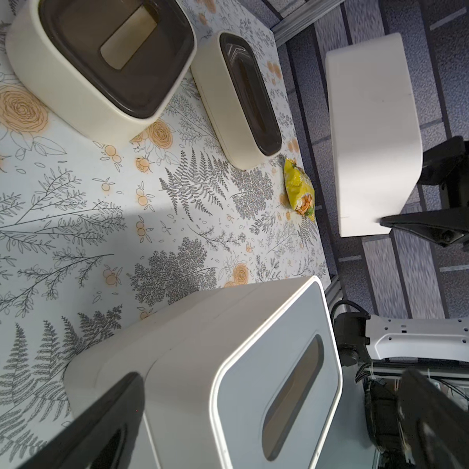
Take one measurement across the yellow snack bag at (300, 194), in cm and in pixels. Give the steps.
True size ~ 13.0 cm
Opposite edges: (292, 160), (306, 215)
Size in pixels = sqrt((306 - 292)**2 + (215 - 160)**2) = 57 px
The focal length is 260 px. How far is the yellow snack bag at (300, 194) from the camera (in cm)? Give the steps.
Depth = focal length * true size / size in pixels = 260 * 13.0 / 57 = 59.3 cm
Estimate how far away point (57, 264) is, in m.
0.237
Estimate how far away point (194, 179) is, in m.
0.399
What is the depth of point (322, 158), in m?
0.815
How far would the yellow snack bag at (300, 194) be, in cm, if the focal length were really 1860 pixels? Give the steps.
Depth = focal length * true size / size in pixels = 1860 * 13.0 / 57 = 424.2 cm
